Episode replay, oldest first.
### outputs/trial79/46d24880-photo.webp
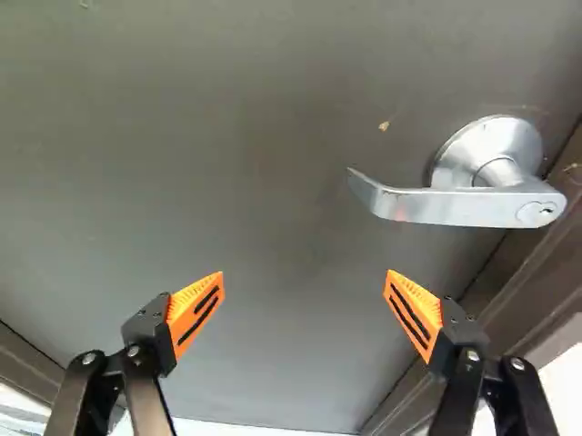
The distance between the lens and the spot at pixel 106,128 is 20.0 cm.
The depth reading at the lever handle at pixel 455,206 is 14.0 cm.
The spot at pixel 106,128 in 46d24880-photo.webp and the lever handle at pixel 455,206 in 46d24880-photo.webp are 29.8 cm apart.
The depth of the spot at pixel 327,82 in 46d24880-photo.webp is 16.5 cm.
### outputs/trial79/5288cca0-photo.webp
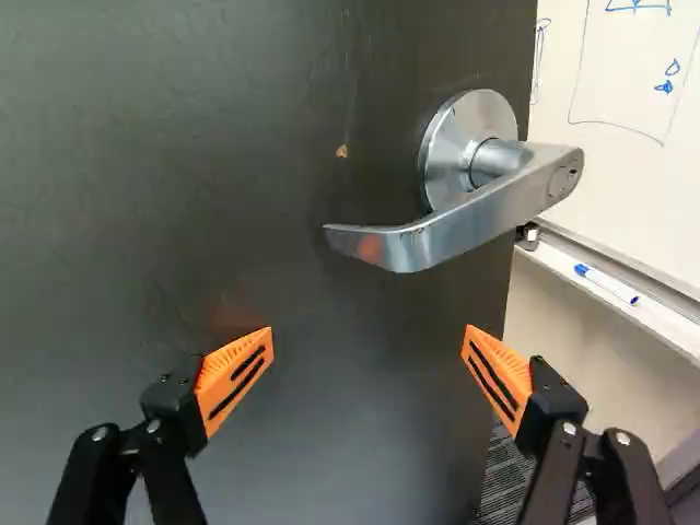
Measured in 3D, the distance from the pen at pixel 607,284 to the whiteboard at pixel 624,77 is 35.3 cm.
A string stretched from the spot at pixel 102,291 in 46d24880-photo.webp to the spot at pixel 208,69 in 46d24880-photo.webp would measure 39.6 cm.
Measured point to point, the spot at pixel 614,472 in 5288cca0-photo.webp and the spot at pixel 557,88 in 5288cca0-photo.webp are 68.5 cm apart.
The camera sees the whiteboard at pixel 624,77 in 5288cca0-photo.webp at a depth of 40.2 cm.
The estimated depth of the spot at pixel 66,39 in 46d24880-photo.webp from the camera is 16.1 cm.
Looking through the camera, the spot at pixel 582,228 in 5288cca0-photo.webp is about 55.6 cm away.
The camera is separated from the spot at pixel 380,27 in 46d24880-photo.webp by 14.5 cm.
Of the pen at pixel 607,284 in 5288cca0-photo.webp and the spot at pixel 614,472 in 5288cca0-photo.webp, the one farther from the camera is the pen at pixel 607,284 in 5288cca0-photo.webp.
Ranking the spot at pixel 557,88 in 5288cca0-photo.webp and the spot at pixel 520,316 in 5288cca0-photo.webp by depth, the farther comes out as the spot at pixel 520,316 in 5288cca0-photo.webp.
